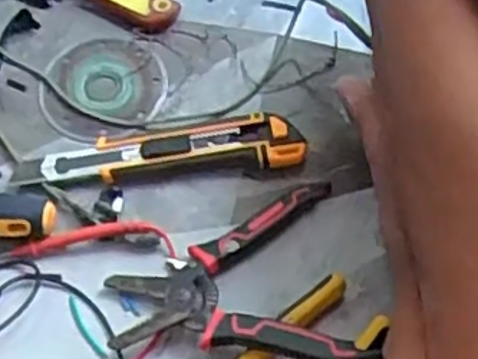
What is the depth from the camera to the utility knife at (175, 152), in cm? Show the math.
Opposite edges: (20, 163), (307, 143)
True size across the line of sight ≈ 19.8 cm
Size in pixels = √((307 - 20)² + (163 - 143)²) = 288 px
Focal length ≈ 860 px
Distance = focal length × true size / size in pixels = 860 × 19.8 / 288 = 59.1 cm
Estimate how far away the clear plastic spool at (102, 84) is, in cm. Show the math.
Opposite edges: (37, 89), (168, 89)
True size across the line of sight ≈ 9.7 cm
Size in pixels = 168 - 37 = 131 px
Distance = focal length × true size / size in pixels = 860 × 9.7 / 131 = 63.7 cm
